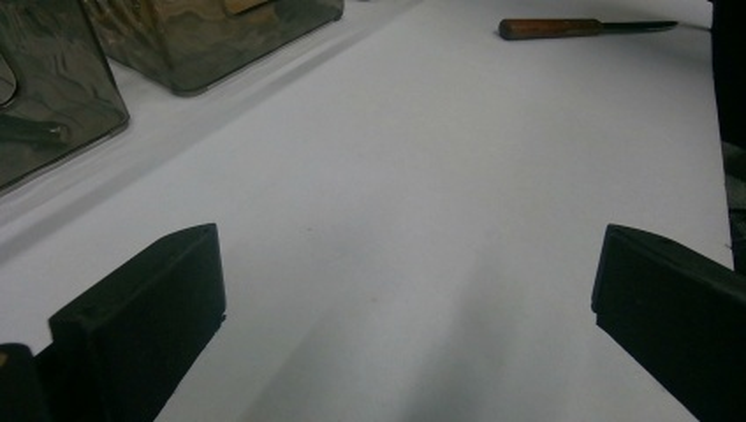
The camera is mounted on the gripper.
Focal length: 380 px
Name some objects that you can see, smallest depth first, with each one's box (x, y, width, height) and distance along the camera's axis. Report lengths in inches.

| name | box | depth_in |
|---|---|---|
| transparent gray plastic container | [0, 0, 128, 192] | 5.9 |
| transparent gray plastic container | [83, 0, 260, 97] | 7.3 |

